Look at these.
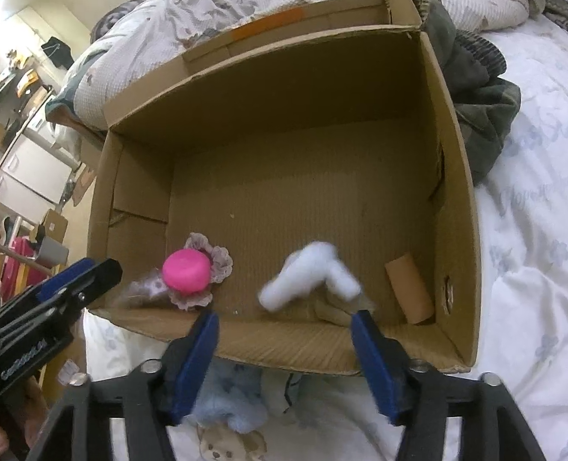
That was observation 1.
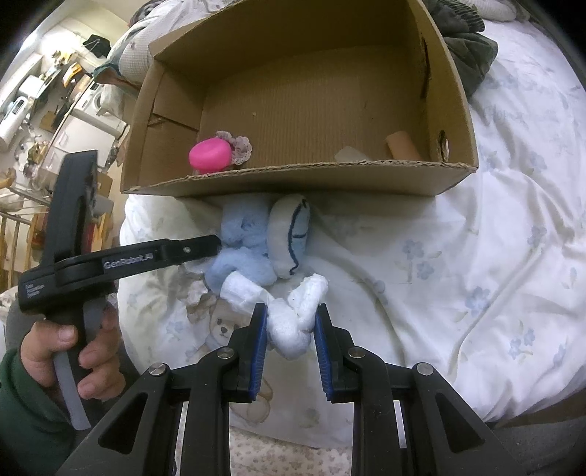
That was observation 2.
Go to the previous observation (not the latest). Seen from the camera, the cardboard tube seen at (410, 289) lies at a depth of 17.4 centimetres.
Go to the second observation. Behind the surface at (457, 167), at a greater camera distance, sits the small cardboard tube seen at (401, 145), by 8.4 centimetres.
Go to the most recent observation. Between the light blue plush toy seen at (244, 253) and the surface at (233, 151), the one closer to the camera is the light blue plush toy seen at (244, 253).
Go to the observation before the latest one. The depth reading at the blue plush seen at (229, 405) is 14.6 centimetres.
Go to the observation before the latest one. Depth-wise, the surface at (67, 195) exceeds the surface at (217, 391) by 176.0 centimetres.
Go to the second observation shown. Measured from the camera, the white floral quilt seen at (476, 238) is 12.8 centimetres away.
